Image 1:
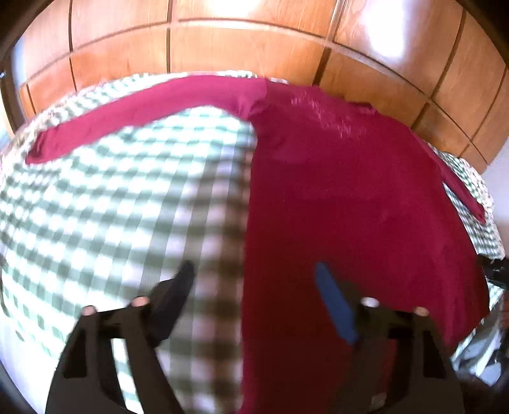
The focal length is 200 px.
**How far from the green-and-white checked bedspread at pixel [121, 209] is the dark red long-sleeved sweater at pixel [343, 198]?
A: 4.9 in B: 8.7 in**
B

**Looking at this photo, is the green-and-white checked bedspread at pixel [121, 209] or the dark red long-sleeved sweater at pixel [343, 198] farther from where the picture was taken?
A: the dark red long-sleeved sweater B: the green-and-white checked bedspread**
A

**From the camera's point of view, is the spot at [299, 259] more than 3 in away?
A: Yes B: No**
A

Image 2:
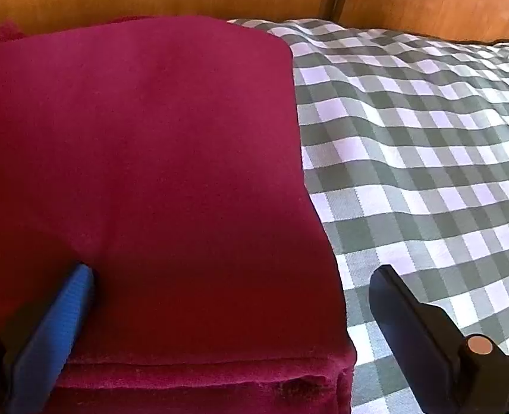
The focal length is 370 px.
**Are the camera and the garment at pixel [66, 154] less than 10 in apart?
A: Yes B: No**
A

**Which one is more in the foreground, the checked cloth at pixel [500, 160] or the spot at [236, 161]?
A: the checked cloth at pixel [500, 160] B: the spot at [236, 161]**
B

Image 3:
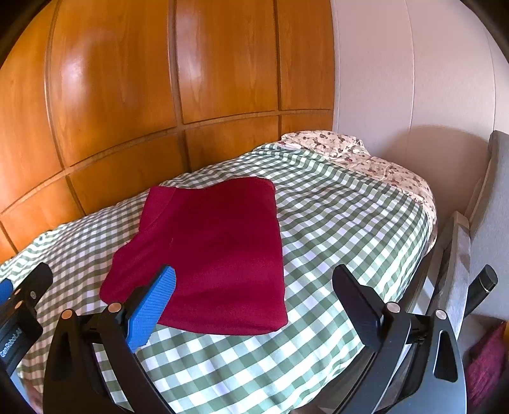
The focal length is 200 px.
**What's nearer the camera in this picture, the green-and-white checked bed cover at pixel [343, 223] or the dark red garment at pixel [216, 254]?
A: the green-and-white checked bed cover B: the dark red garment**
B

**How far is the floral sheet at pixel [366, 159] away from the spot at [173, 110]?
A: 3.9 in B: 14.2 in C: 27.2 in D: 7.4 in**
C

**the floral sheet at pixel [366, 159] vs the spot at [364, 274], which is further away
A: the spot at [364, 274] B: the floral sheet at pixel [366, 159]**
B

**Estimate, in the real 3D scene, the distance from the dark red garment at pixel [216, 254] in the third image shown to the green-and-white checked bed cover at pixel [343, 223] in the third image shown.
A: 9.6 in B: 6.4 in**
A

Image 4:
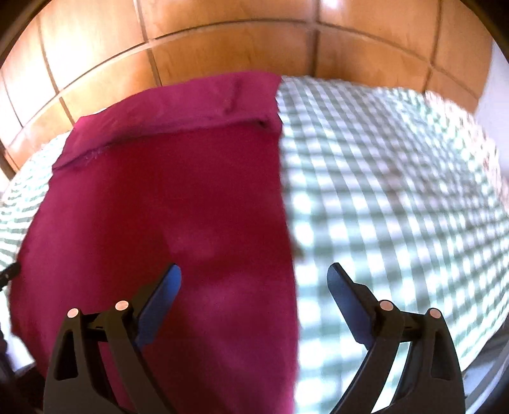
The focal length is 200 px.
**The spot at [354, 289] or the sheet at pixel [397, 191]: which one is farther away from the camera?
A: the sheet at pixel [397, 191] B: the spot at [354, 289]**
A

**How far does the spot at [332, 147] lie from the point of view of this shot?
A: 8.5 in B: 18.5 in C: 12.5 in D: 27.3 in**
A

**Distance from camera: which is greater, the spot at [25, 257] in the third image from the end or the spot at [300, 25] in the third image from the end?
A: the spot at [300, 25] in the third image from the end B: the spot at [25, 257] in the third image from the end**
A

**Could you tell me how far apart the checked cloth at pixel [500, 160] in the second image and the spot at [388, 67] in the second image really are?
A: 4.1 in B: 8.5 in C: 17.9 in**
A

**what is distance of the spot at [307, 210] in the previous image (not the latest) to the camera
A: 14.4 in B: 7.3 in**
A

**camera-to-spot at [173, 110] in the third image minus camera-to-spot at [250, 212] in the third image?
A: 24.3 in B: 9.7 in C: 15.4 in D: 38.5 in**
B

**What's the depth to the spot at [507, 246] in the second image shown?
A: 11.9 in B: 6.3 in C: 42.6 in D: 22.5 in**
B

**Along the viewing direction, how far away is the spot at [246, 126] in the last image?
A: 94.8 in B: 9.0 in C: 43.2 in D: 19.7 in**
B

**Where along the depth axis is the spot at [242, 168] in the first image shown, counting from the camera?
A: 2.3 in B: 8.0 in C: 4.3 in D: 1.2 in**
B

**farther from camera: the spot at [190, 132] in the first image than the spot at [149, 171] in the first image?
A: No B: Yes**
B

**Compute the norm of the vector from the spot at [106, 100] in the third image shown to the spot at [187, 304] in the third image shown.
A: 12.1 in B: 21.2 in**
B

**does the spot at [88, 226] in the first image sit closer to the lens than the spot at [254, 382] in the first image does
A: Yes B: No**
B

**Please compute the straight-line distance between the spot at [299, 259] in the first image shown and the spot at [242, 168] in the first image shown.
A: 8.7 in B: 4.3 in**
B

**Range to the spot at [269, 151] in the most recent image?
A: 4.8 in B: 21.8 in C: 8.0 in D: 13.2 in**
C

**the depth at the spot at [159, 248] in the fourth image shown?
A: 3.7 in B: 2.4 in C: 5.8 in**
C

